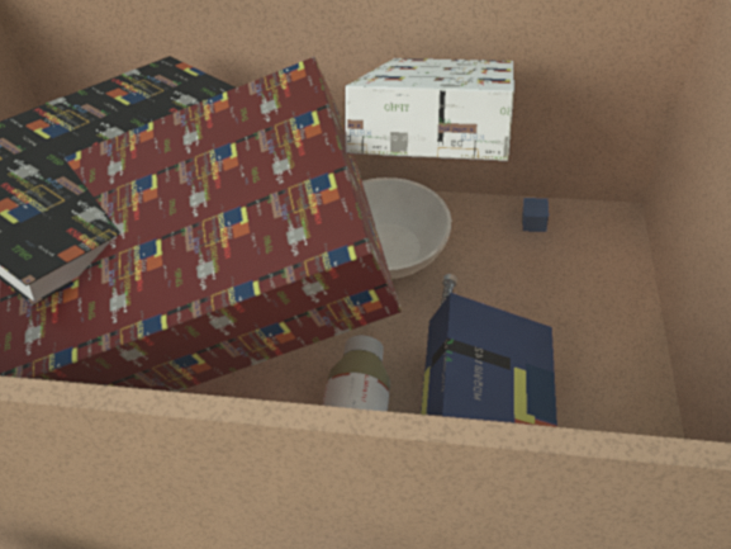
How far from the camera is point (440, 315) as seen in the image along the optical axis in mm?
526

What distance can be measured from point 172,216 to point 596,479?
10.27 inches

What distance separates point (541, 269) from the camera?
2.041 ft

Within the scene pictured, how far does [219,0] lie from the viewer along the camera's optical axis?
0.573m

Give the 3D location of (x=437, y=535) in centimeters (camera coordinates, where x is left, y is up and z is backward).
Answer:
(-3.6, -13.0, -34.8)

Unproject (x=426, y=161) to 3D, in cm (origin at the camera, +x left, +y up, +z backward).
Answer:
(-5.8, 10.6, -66.9)

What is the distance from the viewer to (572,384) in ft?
1.781

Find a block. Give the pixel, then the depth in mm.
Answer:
(535,214), 636 mm

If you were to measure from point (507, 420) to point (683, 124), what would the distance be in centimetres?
28.7

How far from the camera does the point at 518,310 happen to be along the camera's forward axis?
0.593 metres

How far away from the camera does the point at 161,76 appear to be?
55.1cm

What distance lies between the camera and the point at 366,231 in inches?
14.20

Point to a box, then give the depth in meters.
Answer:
(432,109), 0.392 meters

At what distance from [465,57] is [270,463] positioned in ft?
1.303

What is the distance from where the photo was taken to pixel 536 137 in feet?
2.075

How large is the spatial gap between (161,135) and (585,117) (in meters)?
0.362
